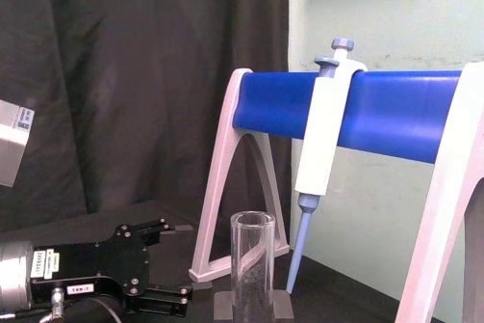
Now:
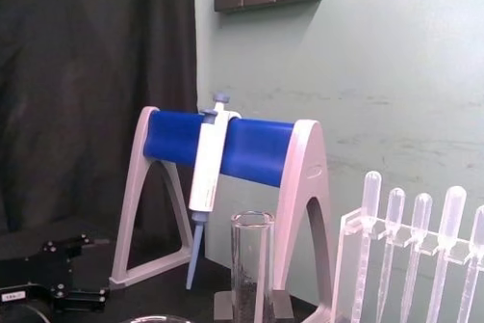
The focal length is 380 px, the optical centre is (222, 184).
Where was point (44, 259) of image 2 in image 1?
[117, 246]
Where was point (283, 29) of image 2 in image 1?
out of view
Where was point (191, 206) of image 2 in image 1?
[297, 188]
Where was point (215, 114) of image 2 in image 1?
[335, 64]
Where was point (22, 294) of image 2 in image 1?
[90, 287]
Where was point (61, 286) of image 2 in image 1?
[135, 282]
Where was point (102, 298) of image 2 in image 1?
[184, 299]
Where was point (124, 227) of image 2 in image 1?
[208, 212]
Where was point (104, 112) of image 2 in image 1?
[186, 86]
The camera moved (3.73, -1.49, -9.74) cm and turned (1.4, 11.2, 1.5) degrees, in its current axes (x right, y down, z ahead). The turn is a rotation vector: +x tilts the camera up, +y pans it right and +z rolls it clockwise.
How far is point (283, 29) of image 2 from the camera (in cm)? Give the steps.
Same point in image 1: out of view, so can't triangulate
Depth ≈ 80.5 cm
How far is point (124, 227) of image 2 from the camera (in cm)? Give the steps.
Same point in image 1: (208, 212)
Lens distortion: small
Corrected for the turn = (208, 212) rotated by (-1.4, -11.2, -1.5) degrees = (133, 224)
Shift in x = 133 - 124 = 9 px, too small to triangulate
Depth ≈ 58.7 cm
